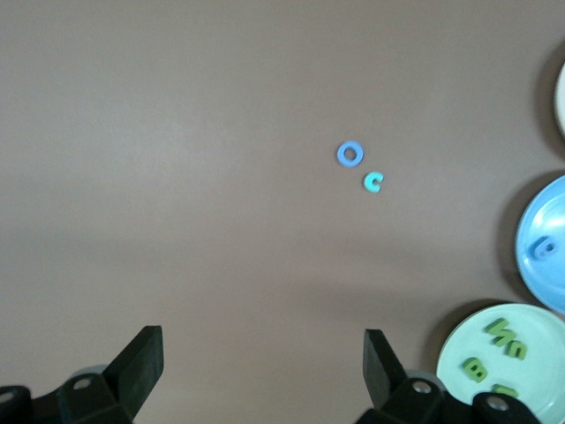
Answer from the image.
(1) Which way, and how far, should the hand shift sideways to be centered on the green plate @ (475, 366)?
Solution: Right 27 centimetres
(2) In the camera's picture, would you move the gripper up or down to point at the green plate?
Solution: Down
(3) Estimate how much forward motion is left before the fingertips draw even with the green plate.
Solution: About 29 centimetres
